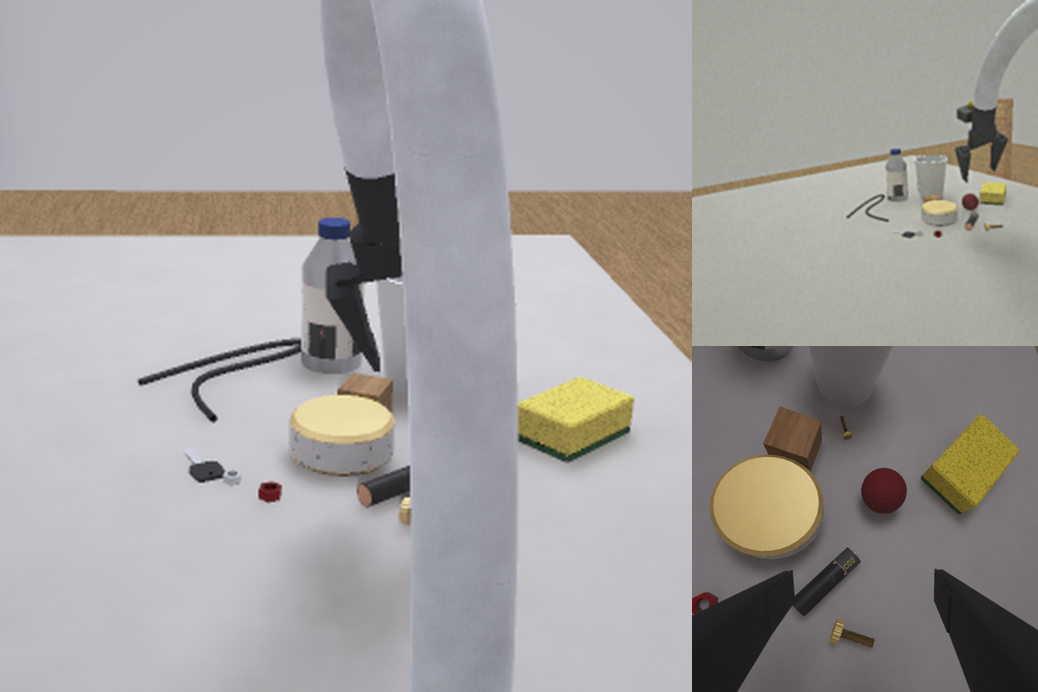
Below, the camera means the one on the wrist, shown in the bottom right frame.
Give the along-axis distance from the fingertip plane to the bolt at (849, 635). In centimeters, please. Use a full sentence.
In the gripper's forward direction, the gap from the tips to the bolt at (849, 635) measures 7.5 centimeters.
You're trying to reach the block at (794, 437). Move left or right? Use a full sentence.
The lateral correction needed for the block at (794, 437) is to the left.
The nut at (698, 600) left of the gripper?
Yes.
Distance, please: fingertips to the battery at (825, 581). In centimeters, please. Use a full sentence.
The distance from the fingertips to the battery at (825, 581) is 9.8 centimeters.
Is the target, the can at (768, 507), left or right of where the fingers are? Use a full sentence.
Relative to the gripper, the can at (768, 507) is on the left.
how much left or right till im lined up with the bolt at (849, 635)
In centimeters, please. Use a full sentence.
The off-center distance of the bolt at (849, 635) from the gripper centerline is 1.9 centimeters left.
